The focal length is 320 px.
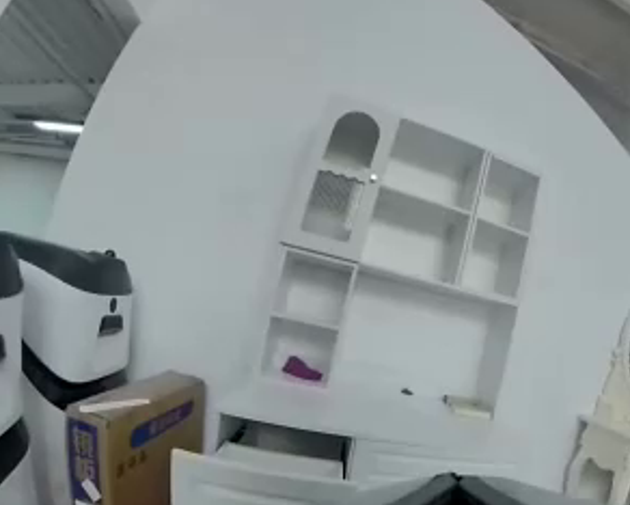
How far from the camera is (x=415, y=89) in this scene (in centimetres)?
159.6

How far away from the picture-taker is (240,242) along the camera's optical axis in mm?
1522

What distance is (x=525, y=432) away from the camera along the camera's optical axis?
4.005ft

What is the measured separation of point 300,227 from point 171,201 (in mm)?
712

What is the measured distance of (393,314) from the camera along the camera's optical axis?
1406 mm

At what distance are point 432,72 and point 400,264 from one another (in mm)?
1062

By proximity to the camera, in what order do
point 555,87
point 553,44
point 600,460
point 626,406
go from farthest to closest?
point 553,44 → point 555,87 → point 626,406 → point 600,460

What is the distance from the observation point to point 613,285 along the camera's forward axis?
1.31 metres

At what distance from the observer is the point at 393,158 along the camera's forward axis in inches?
60.15

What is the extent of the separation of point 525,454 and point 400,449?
16.28 inches

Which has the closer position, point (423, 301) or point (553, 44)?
point (423, 301)

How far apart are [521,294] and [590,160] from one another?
1.12 meters

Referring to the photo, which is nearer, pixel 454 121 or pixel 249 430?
pixel 249 430

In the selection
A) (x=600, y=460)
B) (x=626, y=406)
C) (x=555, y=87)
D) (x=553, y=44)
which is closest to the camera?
(x=600, y=460)

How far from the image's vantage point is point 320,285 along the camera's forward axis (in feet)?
4.79

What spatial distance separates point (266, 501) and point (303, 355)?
2.809 ft

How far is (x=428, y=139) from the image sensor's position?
4.484 feet

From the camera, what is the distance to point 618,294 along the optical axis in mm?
1300

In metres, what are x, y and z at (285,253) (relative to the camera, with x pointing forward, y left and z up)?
(1.258, 0.105, -0.003)

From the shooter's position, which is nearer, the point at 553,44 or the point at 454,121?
the point at 454,121

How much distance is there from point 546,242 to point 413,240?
28.70 inches

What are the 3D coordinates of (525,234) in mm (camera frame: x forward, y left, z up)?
(1178, -857, 111)

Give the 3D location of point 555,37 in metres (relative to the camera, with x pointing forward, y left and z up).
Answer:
(3.569, -3.046, 3.383)
